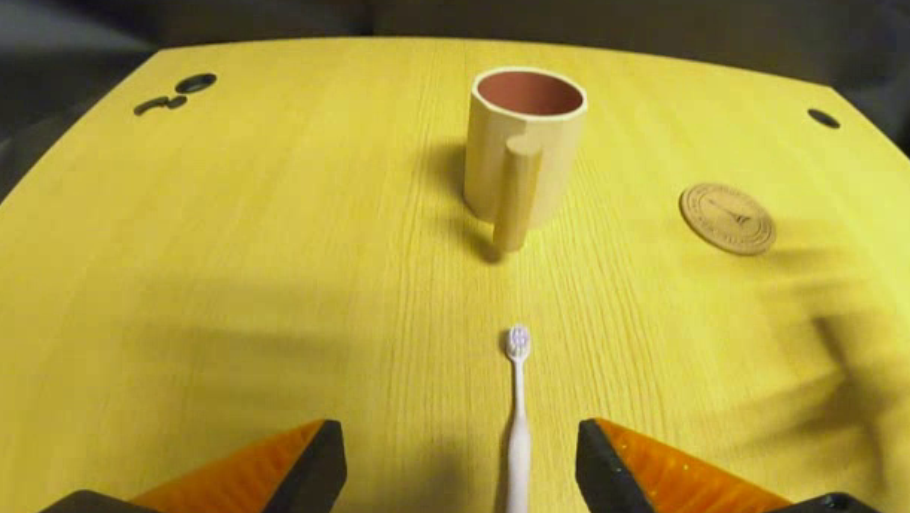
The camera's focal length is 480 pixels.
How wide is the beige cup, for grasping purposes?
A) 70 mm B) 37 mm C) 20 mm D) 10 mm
A)
